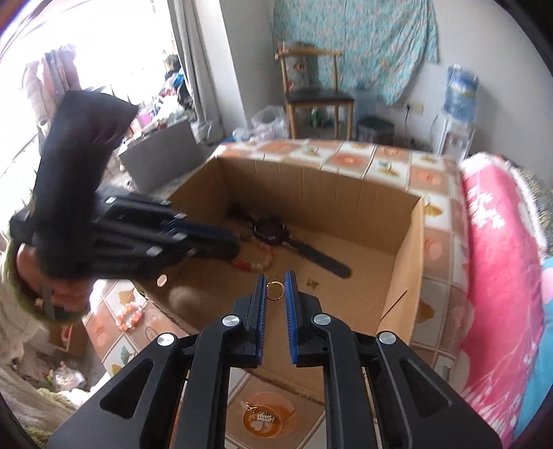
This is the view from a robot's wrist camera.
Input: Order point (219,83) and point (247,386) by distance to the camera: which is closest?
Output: Checking point (219,83) against point (247,386), the one with less depth is point (247,386).
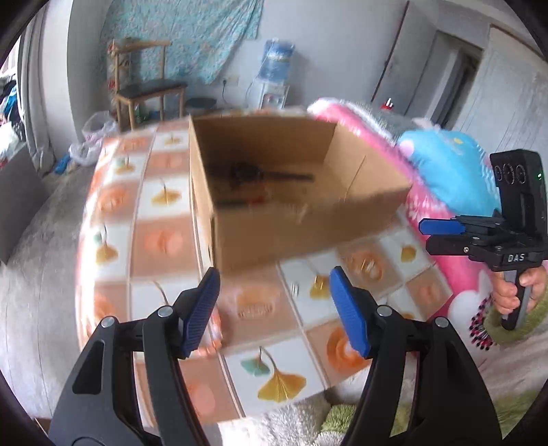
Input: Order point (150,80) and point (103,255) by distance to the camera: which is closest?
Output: Checking point (150,80) against point (103,255), the one with less depth is point (103,255).
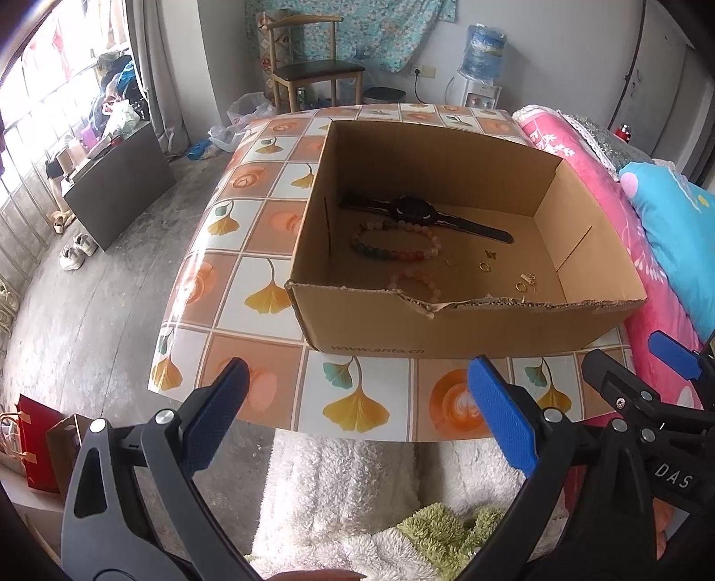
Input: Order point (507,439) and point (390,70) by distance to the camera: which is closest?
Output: Checking point (507,439) against point (390,70), the one with less depth is point (507,439).
